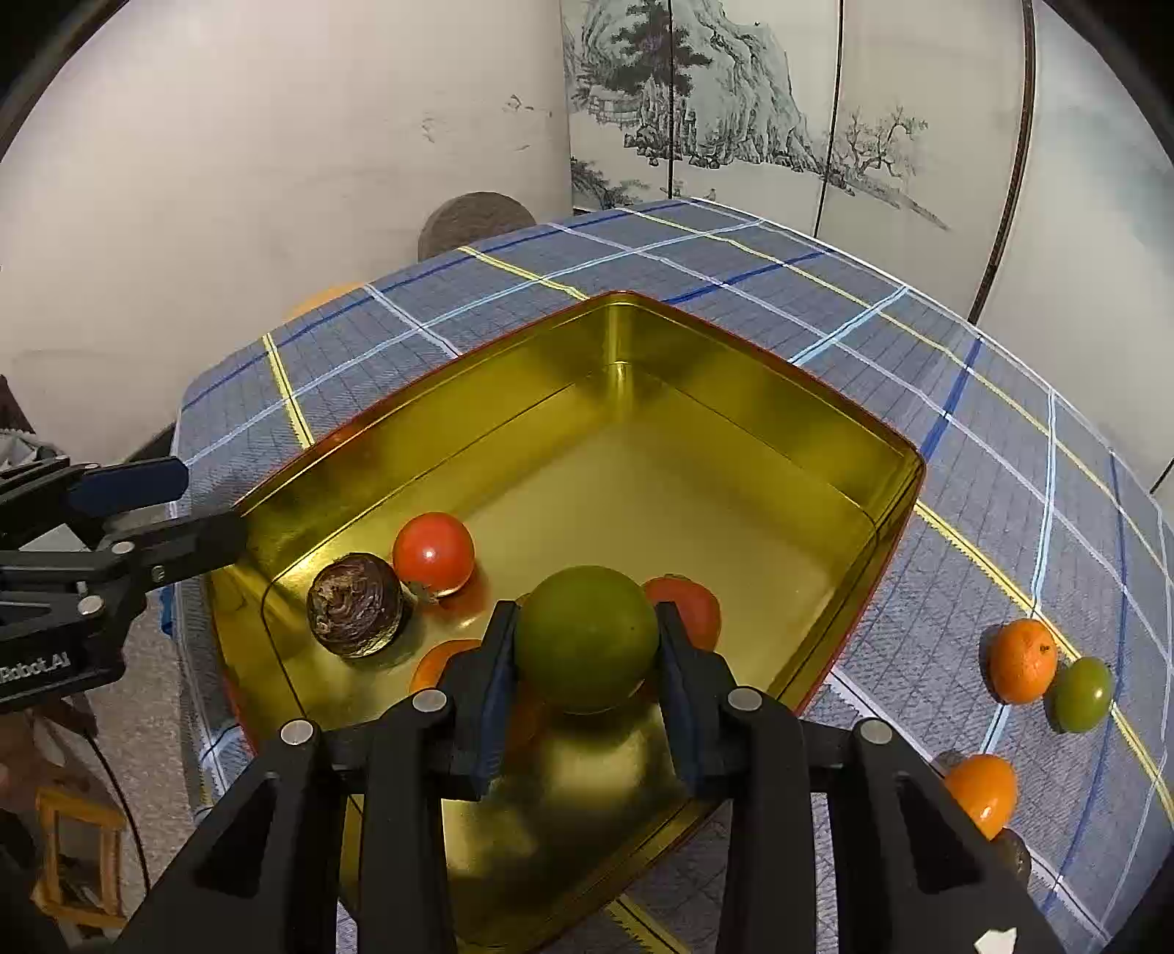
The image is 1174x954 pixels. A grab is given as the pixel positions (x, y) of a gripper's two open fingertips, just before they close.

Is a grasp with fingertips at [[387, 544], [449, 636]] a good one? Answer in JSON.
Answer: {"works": true}

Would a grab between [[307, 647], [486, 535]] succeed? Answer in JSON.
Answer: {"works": true}

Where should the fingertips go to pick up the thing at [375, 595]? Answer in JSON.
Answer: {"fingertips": [[368, 548], [429, 647]]}

